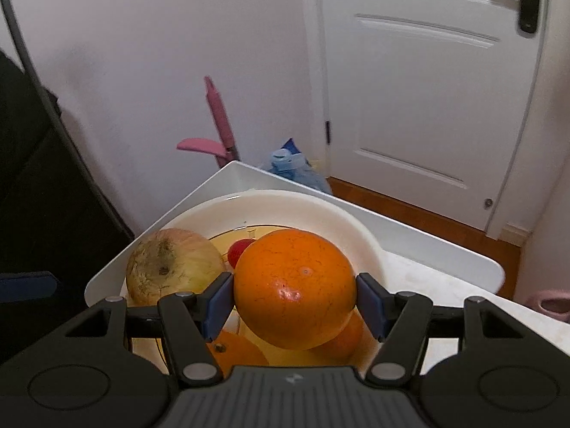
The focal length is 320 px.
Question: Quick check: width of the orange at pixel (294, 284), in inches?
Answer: 1.9 in.

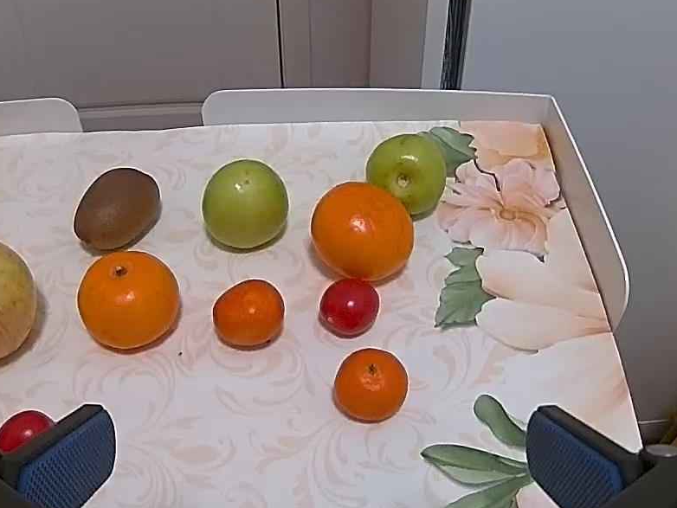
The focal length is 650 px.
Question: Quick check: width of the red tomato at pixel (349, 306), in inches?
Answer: 1.3 in.

